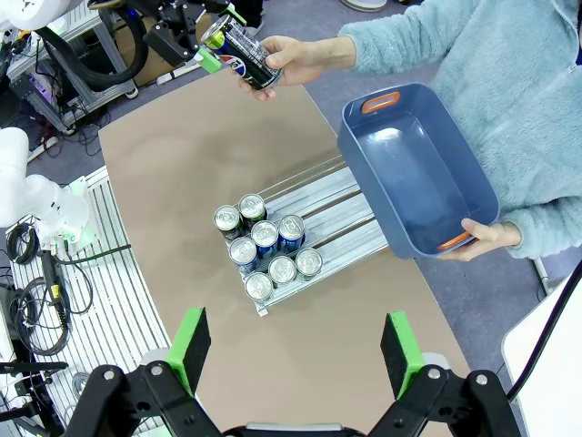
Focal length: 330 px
point (310, 90) distance from lens	191 cm
the dispenser near (338, 218) observed depth	77 cm
shallower of point (496, 350) and point (400, 269)	point (400, 269)
viewer distance to point (263, 322)	71 cm
farther item, point (500, 233) vs point (407, 299)	point (407, 299)
point (355, 350) depth	69 cm
